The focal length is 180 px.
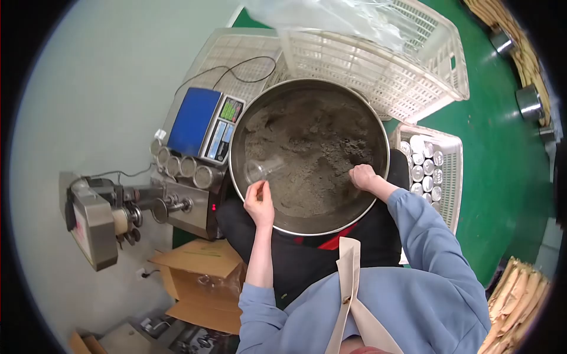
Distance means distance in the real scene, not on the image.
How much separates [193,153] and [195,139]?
2.10 inches

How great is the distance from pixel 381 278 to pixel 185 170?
74.6 centimetres

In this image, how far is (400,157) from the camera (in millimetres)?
530

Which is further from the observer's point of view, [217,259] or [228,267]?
[217,259]

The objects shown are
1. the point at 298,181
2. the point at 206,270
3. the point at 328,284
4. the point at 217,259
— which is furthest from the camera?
the point at 298,181

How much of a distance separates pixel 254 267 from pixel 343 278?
23.5cm

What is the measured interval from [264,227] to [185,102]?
23.97 inches

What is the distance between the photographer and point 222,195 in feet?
2.825

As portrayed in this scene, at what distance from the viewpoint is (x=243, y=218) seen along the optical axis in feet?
1.733

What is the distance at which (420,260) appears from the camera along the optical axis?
28.0cm

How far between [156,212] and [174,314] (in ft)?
1.850

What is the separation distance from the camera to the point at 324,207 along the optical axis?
85.6 cm

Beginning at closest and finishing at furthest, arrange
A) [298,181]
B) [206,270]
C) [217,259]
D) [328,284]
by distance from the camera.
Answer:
1. [328,284]
2. [206,270]
3. [217,259]
4. [298,181]

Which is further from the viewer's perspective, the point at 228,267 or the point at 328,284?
the point at 228,267

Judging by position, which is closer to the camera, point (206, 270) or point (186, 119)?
point (206, 270)

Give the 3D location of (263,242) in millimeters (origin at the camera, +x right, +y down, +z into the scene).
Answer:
(-64, 154, 470)

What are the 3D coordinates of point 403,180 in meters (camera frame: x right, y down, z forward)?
(0.374, -0.013, 0.503)

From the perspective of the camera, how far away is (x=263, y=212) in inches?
18.82

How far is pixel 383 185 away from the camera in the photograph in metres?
0.478

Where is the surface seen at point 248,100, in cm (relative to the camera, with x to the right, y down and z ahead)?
(-16.7, -36.4, 71.4)

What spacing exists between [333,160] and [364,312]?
600mm

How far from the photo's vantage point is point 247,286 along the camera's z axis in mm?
432

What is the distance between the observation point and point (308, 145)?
0.746 m
